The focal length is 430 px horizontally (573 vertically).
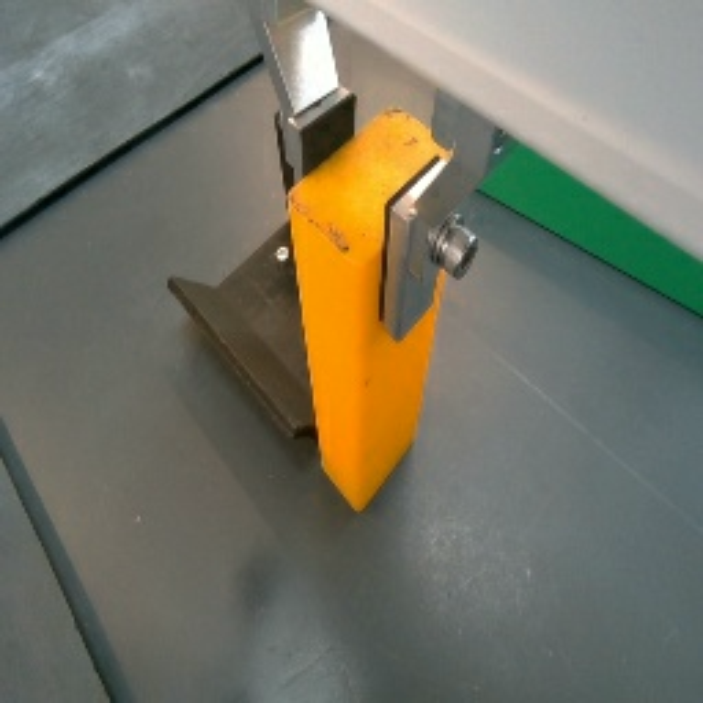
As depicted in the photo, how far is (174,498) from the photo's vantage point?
0.247 m

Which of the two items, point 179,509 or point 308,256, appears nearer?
point 308,256

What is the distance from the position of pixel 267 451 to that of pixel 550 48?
0.732 feet

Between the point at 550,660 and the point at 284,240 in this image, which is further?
the point at 284,240

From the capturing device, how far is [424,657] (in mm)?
206

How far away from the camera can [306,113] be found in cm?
13.2

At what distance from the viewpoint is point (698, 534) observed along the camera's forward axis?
22.5 centimetres

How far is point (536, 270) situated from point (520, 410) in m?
0.091

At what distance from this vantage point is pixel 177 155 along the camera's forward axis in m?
0.387

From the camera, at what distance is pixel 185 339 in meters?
0.297

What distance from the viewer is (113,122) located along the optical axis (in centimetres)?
38.3

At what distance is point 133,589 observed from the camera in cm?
22.6

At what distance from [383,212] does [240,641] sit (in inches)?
6.88

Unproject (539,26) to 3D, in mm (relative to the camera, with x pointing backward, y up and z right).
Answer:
(-63, 36, 29)

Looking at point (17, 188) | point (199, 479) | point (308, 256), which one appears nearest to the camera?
point (308, 256)

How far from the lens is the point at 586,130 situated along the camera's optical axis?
0.206ft

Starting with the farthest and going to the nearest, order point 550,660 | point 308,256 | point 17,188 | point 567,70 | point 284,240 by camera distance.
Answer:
point 17,188 > point 284,240 > point 550,660 > point 308,256 > point 567,70

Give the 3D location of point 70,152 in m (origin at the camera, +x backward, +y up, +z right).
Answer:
(-0.367, 0.130, -0.237)

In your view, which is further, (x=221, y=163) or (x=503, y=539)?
(x=221, y=163)

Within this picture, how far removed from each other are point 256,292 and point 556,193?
22.1cm

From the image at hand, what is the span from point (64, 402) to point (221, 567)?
0.464 feet

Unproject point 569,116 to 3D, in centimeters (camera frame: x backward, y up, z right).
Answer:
(-6.4, 2.7, 3.4)
